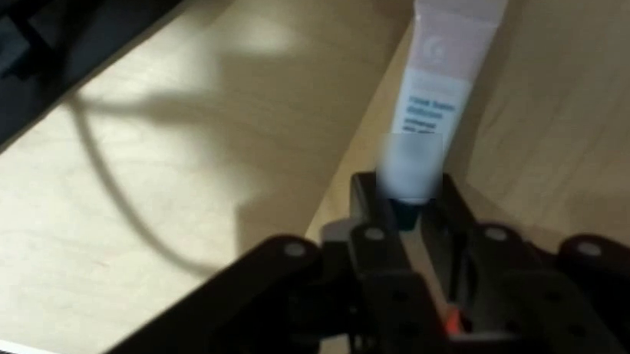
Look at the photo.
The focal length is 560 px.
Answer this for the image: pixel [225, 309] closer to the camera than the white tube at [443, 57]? yes
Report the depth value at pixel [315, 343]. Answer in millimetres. 126 millimetres
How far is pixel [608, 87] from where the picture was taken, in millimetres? 169 millimetres
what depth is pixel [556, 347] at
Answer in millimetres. 87 millimetres
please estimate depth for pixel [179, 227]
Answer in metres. 0.247 metres
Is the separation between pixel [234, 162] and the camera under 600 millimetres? yes
